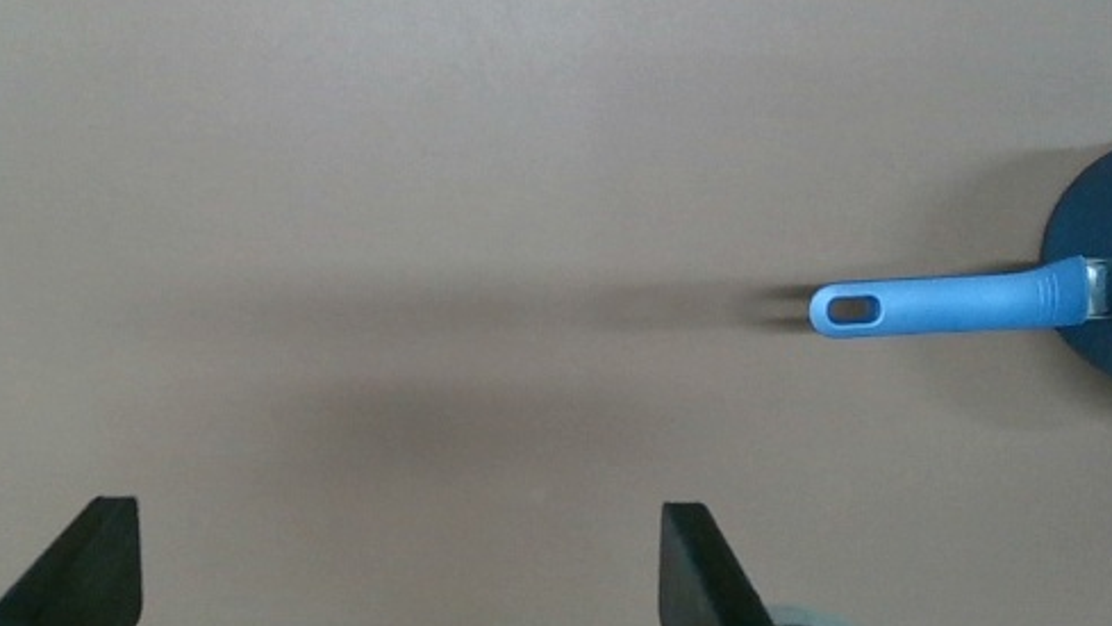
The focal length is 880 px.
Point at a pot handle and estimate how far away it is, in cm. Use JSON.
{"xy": [1047, 294], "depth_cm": 46.4}
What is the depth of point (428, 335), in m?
0.565
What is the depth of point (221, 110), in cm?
55.5
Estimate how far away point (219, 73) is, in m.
0.553
